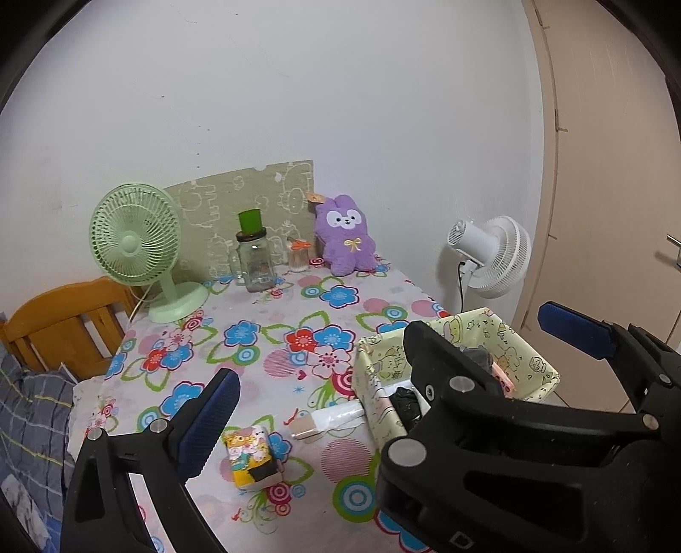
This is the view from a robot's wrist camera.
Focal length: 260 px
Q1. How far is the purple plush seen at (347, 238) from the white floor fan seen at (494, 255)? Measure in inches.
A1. around 18.9 in

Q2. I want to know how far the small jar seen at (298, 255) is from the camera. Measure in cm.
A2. around 65.9 cm

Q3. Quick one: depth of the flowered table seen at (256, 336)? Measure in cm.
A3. around 45.8 cm

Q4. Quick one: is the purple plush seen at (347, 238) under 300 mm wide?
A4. yes

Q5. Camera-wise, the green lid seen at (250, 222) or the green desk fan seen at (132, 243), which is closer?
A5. the green desk fan

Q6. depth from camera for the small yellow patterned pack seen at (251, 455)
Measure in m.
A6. around 0.237 m

